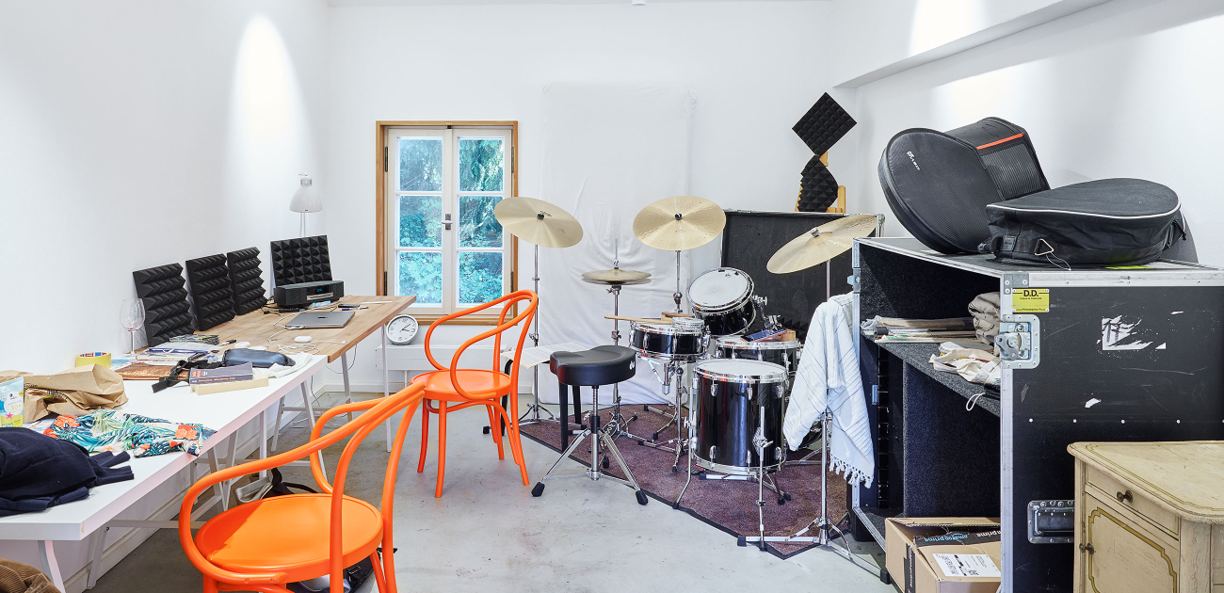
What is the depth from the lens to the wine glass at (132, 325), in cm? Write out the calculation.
Edge pixels: (132, 298), (132, 352)
Real span parallel to the image plane ~ 19.6 cm
Apparent span = 352 - 298 = 54 px
Focal length ~ 760 px
Distance = focal length * real span / apparent span = 760 * 19.6 / 54 = 275.9 cm
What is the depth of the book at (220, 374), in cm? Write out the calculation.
Edge pixels: (188, 378), (252, 370)
Real span parallel to the image plane ~ 21.0 cm
Apparent span = sqrt((252 - 188)**2 + (378 - 370)**2) = 64 px
Distance = focal length * real span / apparent span = 760 * 21.0 / 64 = 249.4 cm
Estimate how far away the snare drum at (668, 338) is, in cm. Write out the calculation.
Edge pixels: (629, 337), (707, 343)
Real span parallel to the image plane ~ 38.4 cm
Apparent span = sqrt((707 - 629)**2 + (343 - 337)**2) = 78 px
Distance = focal length * real span / apparent span = 760 * 38.4 / 78 = 374.2 cm
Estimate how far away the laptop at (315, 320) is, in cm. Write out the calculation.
Edge pixels: (291, 319), (351, 319)
Real span parallel to the image plane ~ 28.6 cm
Apparent span = 351 - 291 = 60 px
Distance = focal length * real span / apparent span = 760 * 28.6 / 60 = 362.3 cm
